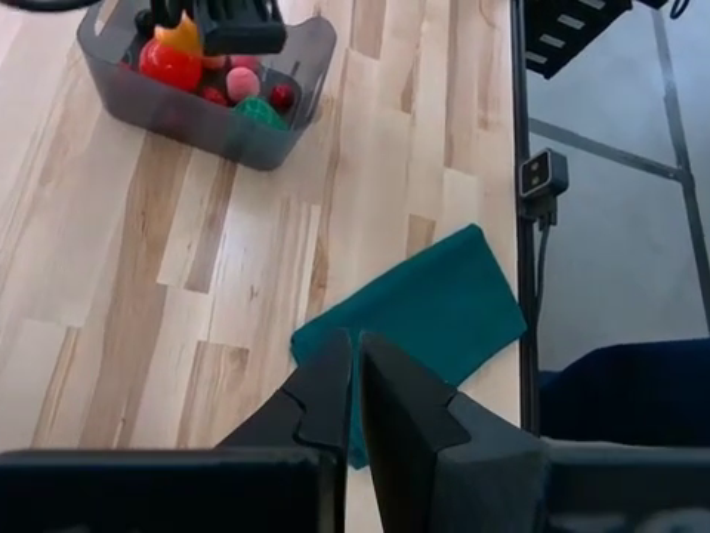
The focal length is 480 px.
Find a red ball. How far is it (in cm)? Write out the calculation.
Position in the image: (172, 67)
Edges: (140, 53), (199, 77)
Size in pixels = sqrt((199 - 140)^2 + (77 - 53)^2) = 64 px
Real size: about 5.3 cm
Distance = focal length * real size / size in pixels = 480 * 5.3 / 64 = 39.8 cm
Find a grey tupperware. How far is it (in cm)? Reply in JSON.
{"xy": [148, 104], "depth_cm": 40.4}
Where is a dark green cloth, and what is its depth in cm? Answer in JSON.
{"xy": [441, 308], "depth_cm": 46.6}
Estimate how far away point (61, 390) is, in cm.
35.7
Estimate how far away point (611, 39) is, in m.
2.280
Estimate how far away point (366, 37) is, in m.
0.566
